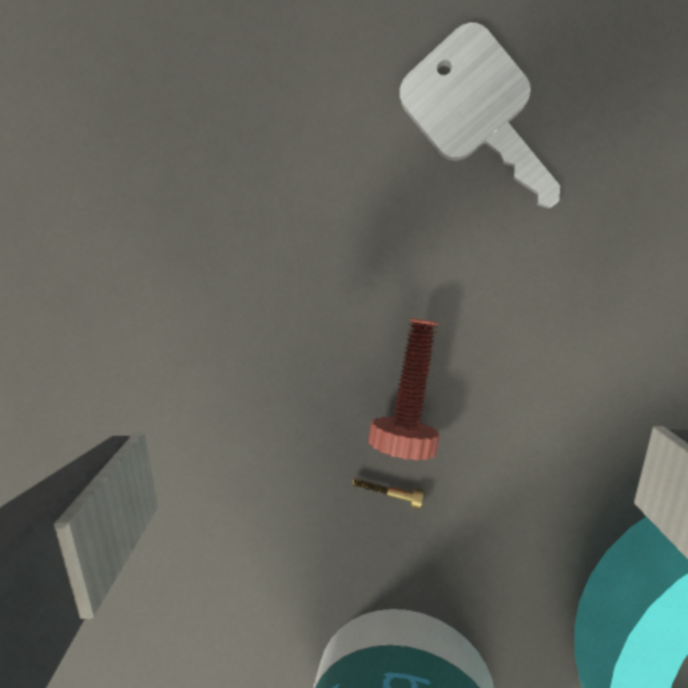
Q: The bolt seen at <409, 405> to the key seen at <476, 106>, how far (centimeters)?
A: 8.2
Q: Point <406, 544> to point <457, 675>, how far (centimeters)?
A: 3.5
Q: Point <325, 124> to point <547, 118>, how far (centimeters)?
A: 6.1
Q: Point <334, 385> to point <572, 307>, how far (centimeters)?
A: 7.1
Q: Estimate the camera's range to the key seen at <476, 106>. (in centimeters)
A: 11.9
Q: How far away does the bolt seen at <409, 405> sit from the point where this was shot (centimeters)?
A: 11.9
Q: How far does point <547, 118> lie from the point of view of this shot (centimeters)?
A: 11.9
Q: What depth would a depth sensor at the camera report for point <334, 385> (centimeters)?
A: 13.6
